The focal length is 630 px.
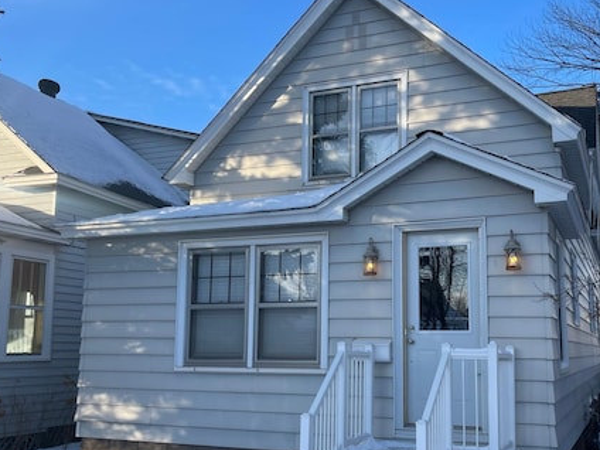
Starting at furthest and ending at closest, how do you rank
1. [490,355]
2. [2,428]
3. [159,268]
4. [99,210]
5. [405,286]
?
[99,210] > [2,428] > [159,268] > [405,286] > [490,355]

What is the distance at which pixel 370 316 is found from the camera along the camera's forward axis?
6745 mm

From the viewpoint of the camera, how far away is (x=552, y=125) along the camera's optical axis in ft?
24.3

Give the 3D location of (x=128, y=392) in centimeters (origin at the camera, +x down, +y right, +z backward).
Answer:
(208, -212, -793)

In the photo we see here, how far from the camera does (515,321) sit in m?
6.03

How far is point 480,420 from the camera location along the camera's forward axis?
241 inches

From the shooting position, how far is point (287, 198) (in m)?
7.83

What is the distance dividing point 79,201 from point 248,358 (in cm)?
609

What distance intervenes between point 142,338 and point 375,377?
10.2ft

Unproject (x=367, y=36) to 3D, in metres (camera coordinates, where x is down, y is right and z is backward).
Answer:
(-2.64, 0.95, -8.96)

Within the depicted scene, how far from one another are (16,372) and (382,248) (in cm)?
681

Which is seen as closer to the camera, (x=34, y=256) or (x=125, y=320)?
(x=125, y=320)

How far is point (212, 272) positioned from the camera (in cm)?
786

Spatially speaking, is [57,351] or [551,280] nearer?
[551,280]

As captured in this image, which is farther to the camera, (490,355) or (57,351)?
(57,351)

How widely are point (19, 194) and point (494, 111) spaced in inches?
335

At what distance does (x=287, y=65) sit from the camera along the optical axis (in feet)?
30.8

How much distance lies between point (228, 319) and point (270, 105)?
3.40 metres

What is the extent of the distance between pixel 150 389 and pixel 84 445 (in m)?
1.19

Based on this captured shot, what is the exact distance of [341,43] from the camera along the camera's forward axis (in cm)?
912

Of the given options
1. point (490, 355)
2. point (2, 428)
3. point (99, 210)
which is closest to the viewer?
point (490, 355)

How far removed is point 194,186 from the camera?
9.69 meters

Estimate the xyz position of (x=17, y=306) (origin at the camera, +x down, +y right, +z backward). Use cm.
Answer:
(133, -455, -1059)
